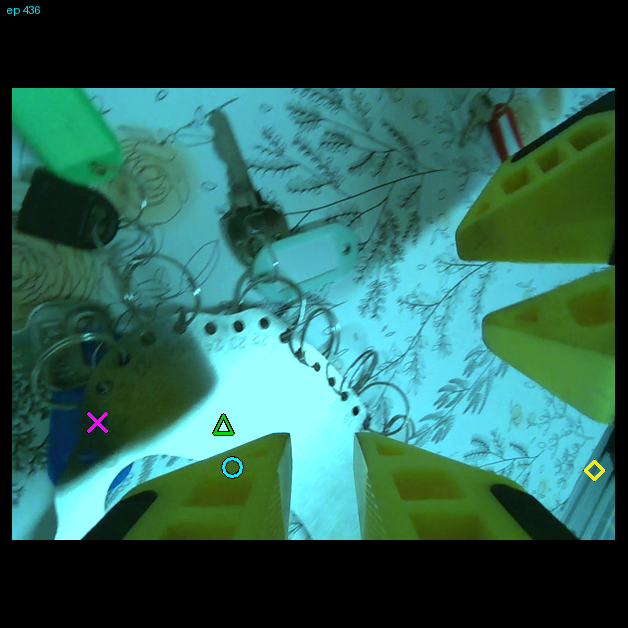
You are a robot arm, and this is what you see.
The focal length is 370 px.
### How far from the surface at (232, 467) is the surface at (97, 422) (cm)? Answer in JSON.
{"estimate_cm": 5.9}

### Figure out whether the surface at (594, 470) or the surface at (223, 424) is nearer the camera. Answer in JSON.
{"estimate": "surface at (223, 424)"}

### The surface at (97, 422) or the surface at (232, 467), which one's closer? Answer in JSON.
{"estimate": "surface at (232, 467)"}

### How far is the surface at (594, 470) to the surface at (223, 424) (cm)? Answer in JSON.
{"estimate_cm": 32.4}

